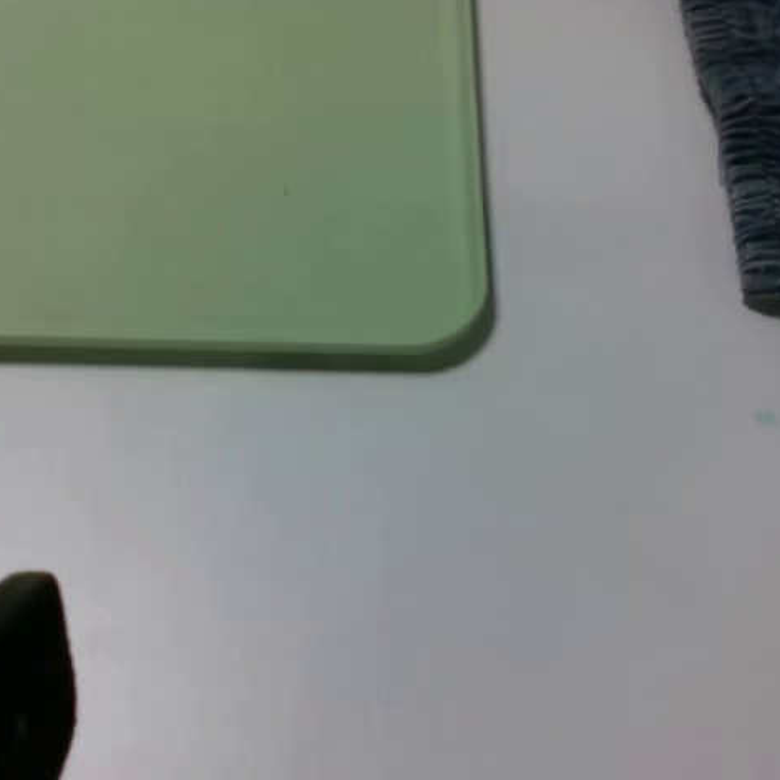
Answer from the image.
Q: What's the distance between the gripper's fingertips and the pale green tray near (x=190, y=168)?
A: 0.292 meters in a straight line.
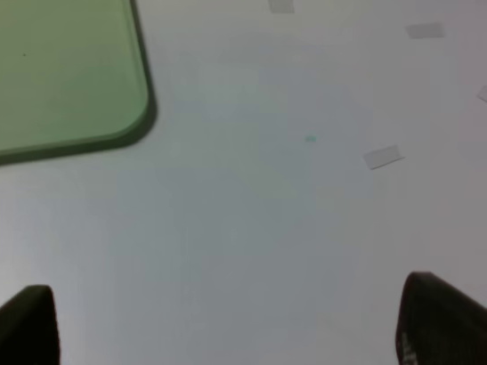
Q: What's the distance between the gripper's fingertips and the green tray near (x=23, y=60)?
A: 0.270 meters in a straight line.
